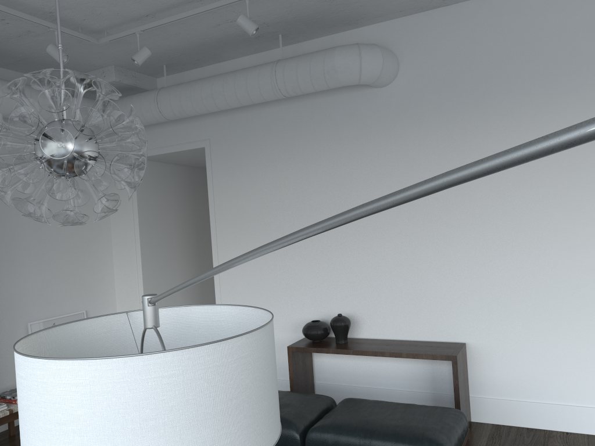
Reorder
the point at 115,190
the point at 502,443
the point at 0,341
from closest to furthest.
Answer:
the point at 502,443
the point at 0,341
the point at 115,190

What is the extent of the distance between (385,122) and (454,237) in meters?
1.09

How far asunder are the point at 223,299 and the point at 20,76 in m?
2.85

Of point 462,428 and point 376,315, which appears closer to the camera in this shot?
point 462,428

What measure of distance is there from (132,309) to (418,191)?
18.7 ft

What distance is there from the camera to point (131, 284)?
220 inches

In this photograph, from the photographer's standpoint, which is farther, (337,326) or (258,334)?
(337,326)

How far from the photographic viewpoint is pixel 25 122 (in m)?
1.61

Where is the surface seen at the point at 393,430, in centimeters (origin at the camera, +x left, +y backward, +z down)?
(-52, -281, 113)

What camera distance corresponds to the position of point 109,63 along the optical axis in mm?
4771

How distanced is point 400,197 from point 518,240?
382 centimetres

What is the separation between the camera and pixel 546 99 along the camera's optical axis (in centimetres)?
369

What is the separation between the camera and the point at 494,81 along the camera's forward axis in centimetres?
385

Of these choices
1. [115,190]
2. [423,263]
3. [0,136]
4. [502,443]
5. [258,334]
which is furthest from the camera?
[115,190]

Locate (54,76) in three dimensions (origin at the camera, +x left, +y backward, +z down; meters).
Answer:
(0.81, -1.72, -0.49)

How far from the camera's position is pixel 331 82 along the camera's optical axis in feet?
13.3

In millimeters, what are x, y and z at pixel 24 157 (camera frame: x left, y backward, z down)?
(839, -1585, -201)

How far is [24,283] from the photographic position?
4.75 m

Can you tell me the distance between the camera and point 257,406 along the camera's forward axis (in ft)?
2.65

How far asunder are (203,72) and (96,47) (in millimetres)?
1047

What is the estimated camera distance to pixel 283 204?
15.4 feet

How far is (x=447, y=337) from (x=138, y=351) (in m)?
3.39

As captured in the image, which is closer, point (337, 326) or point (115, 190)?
point (337, 326)
